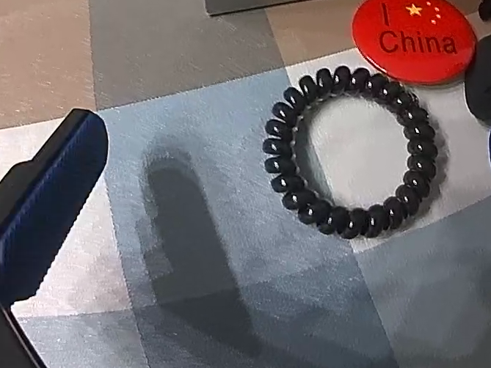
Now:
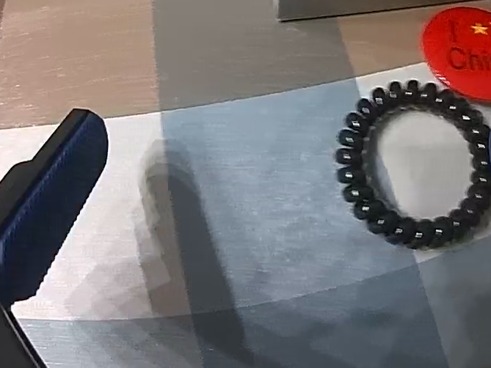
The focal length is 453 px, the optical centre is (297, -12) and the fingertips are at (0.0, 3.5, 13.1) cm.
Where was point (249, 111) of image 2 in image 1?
[180, 105]
